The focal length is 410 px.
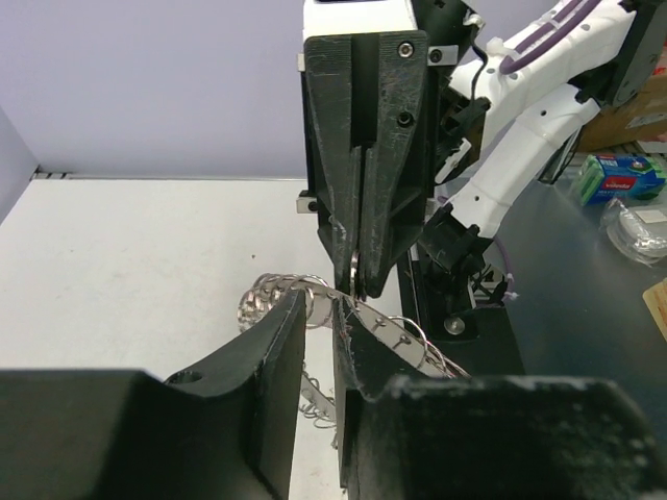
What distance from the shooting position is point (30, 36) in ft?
2.12

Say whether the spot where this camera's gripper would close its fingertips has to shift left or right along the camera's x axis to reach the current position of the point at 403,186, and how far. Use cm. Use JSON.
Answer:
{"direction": "right", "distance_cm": 4.1}

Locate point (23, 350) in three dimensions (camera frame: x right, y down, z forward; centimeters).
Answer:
(-43.4, 13.5, 57.1)

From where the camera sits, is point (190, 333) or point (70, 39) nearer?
point (190, 333)

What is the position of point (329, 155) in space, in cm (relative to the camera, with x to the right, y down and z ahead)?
(-0.1, -4.5, 18.8)

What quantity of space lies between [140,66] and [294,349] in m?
0.73

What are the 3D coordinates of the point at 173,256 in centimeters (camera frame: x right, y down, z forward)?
(-26.3, 0.4, 68.2)

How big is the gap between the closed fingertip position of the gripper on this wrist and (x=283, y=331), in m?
0.05

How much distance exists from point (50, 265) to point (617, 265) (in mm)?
944

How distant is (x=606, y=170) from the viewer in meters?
0.72

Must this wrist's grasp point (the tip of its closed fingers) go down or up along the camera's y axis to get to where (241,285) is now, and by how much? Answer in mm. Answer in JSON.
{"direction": "down", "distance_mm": 32}

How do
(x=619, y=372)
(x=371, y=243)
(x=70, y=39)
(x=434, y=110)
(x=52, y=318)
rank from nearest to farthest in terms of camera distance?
(x=371, y=243) < (x=434, y=110) < (x=619, y=372) < (x=52, y=318) < (x=70, y=39)

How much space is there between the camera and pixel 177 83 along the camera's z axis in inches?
27.72

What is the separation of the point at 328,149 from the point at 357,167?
16 mm

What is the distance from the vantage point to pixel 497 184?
1.600ft

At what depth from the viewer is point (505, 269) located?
67.5 centimetres

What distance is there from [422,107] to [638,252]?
65.3cm

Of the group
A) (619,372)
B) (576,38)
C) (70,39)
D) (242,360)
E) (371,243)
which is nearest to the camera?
(242,360)

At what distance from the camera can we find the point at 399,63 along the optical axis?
186 mm

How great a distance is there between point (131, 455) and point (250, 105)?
77.0 cm

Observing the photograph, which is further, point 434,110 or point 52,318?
point 52,318

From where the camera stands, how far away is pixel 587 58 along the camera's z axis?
379 mm

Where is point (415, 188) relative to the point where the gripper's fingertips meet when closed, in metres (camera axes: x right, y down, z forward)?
(0.048, -0.051, 0.061)

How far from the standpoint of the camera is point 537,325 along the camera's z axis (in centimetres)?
61.1

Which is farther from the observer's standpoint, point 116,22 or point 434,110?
point 116,22

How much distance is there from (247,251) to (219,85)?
0.961ft

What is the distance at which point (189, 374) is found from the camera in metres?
0.07
